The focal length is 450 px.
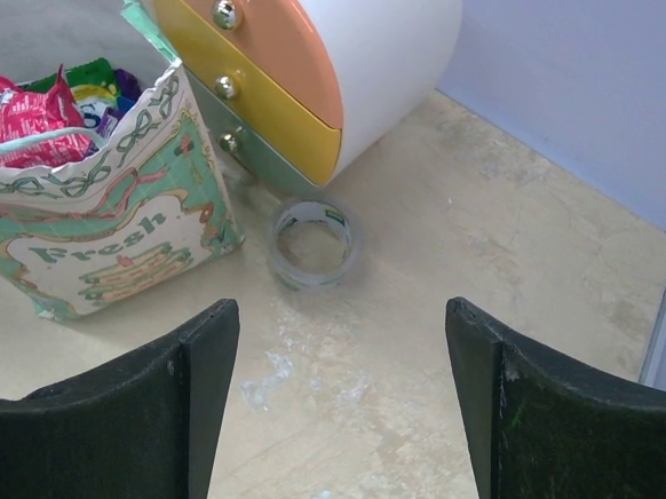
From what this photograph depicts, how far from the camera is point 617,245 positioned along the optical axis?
22.10 inches

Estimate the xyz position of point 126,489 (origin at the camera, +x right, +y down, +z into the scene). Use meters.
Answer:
(-0.035, 0.040, 0.075)

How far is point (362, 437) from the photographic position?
42.7 centimetres

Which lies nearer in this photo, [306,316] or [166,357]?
[166,357]

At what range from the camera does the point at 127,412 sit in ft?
0.24

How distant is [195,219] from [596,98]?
473 millimetres

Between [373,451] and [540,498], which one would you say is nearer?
[540,498]

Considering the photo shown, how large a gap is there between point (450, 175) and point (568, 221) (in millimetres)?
163

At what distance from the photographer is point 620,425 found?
0.05 metres

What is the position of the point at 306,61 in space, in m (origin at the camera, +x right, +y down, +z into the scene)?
(-0.019, -0.131, 0.316)

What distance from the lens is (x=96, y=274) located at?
13.06 inches

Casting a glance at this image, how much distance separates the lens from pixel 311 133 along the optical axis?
36.5 cm

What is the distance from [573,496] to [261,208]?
46.0 centimetres

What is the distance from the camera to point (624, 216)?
0.58 meters

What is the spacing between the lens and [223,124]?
0.46 metres

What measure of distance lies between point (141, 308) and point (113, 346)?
0.04 meters

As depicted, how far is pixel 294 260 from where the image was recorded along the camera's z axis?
19.19 inches

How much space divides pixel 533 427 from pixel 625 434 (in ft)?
0.09

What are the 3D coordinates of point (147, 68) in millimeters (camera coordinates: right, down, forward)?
(-155, -151, 378)

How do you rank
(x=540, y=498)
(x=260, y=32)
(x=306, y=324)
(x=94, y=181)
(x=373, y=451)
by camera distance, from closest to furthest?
1. (x=540, y=498)
2. (x=94, y=181)
3. (x=260, y=32)
4. (x=373, y=451)
5. (x=306, y=324)

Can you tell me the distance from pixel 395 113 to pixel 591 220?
32.4cm

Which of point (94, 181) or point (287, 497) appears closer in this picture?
point (94, 181)

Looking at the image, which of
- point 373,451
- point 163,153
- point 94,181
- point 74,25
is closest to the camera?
point 94,181
